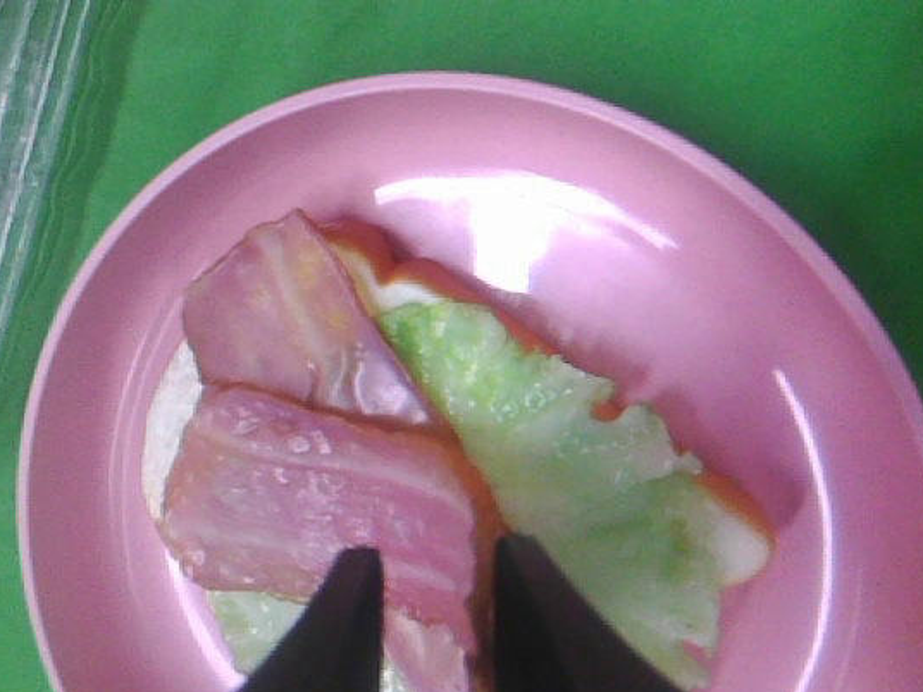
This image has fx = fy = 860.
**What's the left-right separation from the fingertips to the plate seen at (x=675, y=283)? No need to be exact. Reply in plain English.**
Estimate: 6 centimetres right.

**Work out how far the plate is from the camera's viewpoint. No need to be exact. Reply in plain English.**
19 centimetres from the camera.

